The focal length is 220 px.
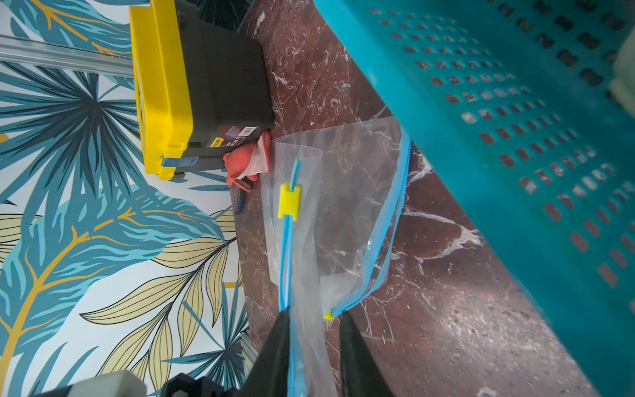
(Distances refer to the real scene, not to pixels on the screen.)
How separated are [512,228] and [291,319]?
0.408ft

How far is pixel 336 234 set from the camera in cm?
29.6

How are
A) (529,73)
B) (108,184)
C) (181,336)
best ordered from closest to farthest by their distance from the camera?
1. (529,73)
2. (108,184)
3. (181,336)

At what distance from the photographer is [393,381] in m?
0.251

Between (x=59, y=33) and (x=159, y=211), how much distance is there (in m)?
0.388

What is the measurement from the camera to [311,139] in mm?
306

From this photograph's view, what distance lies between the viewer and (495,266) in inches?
6.44

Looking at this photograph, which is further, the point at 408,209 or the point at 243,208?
the point at 243,208

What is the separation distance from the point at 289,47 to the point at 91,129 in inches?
20.65

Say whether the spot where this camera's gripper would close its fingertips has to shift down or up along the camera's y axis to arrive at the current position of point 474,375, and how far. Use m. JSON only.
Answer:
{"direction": "down", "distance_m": 0.088}

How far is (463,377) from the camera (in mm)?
190

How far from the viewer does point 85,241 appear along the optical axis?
1.649 ft

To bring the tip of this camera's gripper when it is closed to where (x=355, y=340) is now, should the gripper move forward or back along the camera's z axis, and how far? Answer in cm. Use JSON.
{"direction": "back", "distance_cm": 2.0}

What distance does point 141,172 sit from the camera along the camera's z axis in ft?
1.879

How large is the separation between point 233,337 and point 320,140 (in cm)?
67.1

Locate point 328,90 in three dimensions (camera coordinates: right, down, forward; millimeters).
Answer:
(21, -122, 276)

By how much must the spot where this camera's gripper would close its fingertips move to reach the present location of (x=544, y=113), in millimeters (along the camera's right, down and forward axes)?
(124, -91, 24)

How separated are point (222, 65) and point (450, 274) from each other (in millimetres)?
375

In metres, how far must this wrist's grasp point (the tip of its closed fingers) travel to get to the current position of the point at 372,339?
0.216

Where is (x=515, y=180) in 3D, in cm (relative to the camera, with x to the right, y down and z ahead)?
(7.3, -0.5, 8.0)

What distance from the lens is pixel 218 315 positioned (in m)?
0.667

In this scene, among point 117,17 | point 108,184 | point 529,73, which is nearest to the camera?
point 529,73

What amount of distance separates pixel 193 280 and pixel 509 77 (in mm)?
732

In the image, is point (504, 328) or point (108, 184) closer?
point (504, 328)

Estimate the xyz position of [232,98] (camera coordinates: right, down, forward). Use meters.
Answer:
(-0.118, -0.135, 0.334)

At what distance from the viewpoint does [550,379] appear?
0.148 metres

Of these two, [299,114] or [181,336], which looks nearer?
[299,114]
